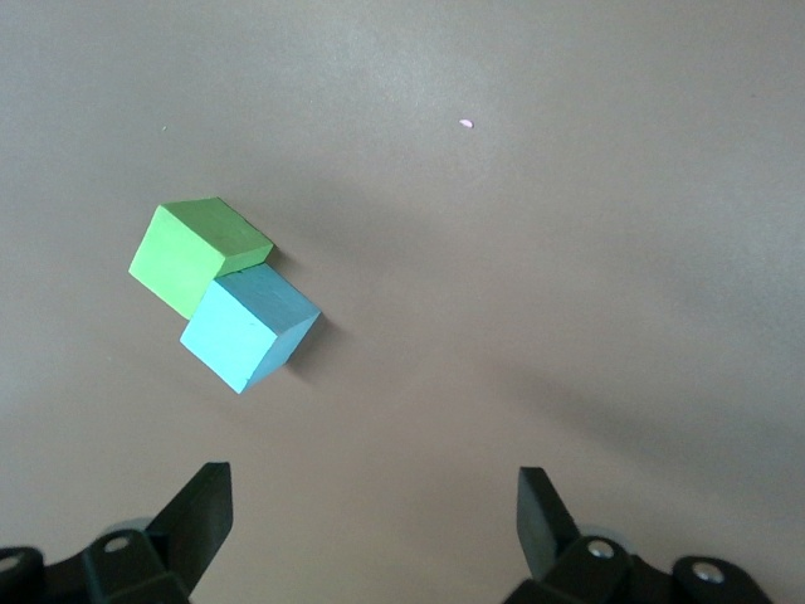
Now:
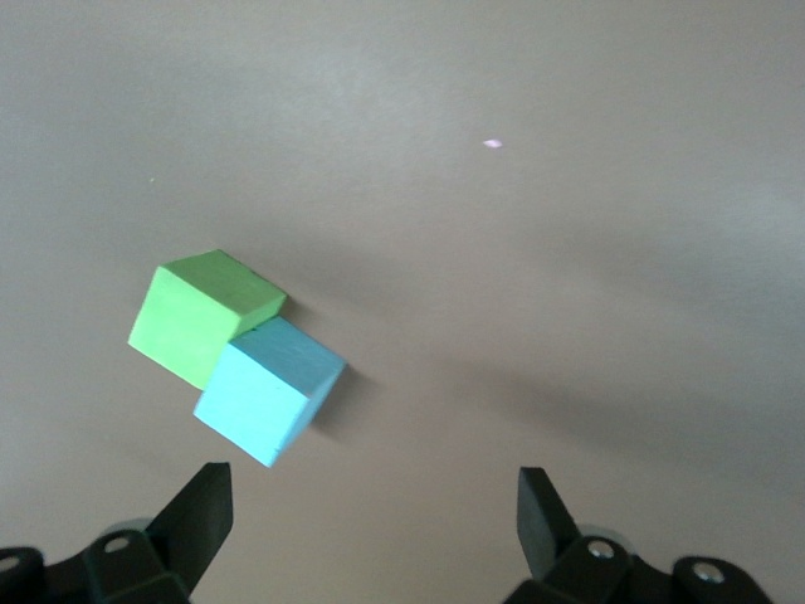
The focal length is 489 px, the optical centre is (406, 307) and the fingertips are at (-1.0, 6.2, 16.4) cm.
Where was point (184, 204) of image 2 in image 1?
[190, 152]
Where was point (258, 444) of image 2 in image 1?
[232, 373]
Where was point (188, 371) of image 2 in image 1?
[177, 302]
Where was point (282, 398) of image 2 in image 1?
[255, 333]
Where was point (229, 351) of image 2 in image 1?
[213, 287]
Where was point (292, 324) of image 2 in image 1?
[276, 271]
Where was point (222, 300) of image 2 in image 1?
[211, 241]
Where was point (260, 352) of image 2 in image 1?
[241, 292]
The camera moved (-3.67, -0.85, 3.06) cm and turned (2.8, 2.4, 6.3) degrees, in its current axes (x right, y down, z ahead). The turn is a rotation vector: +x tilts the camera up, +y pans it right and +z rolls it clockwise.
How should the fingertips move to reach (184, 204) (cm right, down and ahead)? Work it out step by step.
In image 1: (190, 152)
Lens distortion: small
Without the rotation = (190, 152) rotated by (-2.8, -2.4, -6.3) degrees = (153, 201)
Shift in x = 153 − 184 = -31 px
Pixels from centre = 153 − 406 = -253 px
Depth = (focal length × move right − pixels from centre × move ahead) ÷ shift = (489 × (-3.67) − (-253) × 3.06) ÷ (-31) = (-1794.63 − (-774.18)) ÷ (-31) = -1020.45 ÷ (-31) = 32.9 cm
Right of the camera ≈ -15.1 cm
Down from the camera ≈ -7.0 cm
Offset = (right, down, depth) − fingertips = (-15.1, -7.0, 32.9) − (-1.0, 6.2, 16.4) = (-14.1, -13.2, 16.5) cm
If I closed now, would that point be between the fingertips? no
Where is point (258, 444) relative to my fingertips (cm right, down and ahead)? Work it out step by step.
In image 1: (232, 373)
Lens distortion: small
Without the rotation = (232, 373) rotated by (-2.8, -2.4, -6.3) degrees = (217, 419)
Shift in x = 217 − 258 = -41 px
Pixels from centre = 217 − 406 = -189 px
Depth = (focal length × move right − pixels from centre × move ahead) ÷ shift = (489 × (-3.67) − (-189) × 3.06) ÷ (-41) = (-1794.63 − (-578.34)) ÷ (-41) = -1216.29 ÷ (-41) = 29.7 cm
Right of the camera = (x − centre x) × depth ÷ focal length = (258 − 406) × 29.7 ÷ 489 = -9.0 cm
Down from the camera = (y − centre y) × depth ÷ focal length = (444 − 307) × 29.7 ÷ 489 = 8.3 cm
Offset = (right, down, depth) − fingertips = (-9.0, 8.3, 29.7) − (-1.0, 6.2, 16.4) = (-8.0, 2.1, 13.3) cm
If I closed now, would that point be between the fingertips? no
